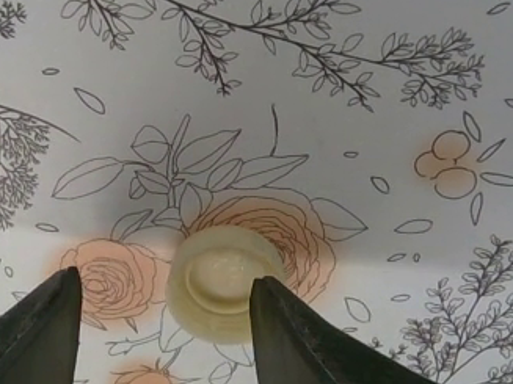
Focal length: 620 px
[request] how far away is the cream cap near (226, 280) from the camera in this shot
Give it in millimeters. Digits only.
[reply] 158
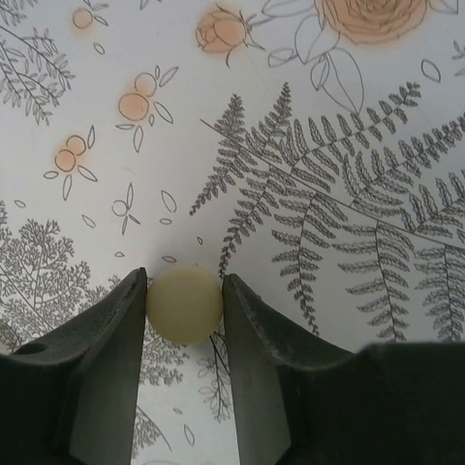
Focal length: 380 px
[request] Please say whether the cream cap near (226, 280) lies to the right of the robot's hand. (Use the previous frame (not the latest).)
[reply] Yep.
